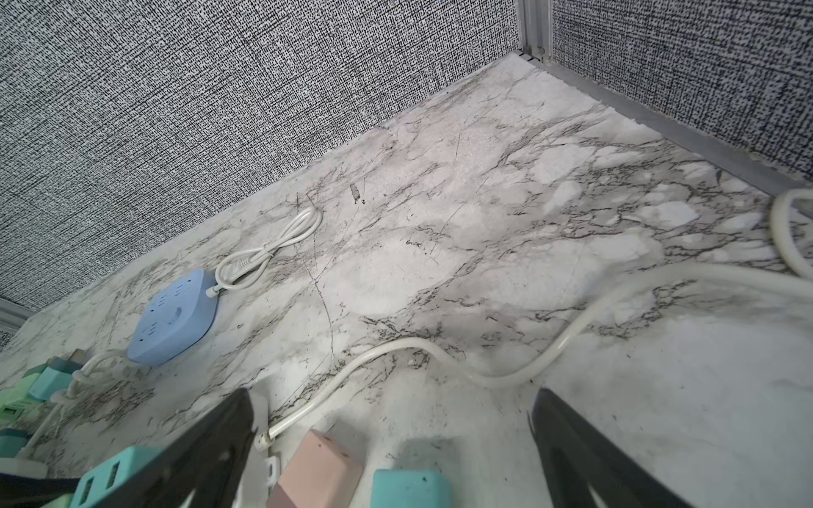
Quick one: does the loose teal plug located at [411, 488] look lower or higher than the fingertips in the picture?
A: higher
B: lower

B: lower

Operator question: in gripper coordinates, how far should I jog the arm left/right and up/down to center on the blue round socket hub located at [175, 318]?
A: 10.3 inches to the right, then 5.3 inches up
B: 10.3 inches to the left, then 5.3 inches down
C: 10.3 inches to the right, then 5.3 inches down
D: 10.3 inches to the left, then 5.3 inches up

B: 10.3 inches to the left, then 5.3 inches down

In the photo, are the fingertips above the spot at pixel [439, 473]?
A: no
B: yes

B: yes

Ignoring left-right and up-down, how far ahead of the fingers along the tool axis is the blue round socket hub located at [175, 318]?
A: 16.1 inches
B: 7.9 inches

B: 7.9 inches

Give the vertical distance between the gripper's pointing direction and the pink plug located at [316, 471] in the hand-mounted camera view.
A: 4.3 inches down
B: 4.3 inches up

A: 4.3 inches down

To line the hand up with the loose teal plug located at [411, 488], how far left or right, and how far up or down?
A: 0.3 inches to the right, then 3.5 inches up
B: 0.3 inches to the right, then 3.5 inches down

B: 0.3 inches to the right, then 3.5 inches down

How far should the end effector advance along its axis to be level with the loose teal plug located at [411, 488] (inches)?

0.8 inches

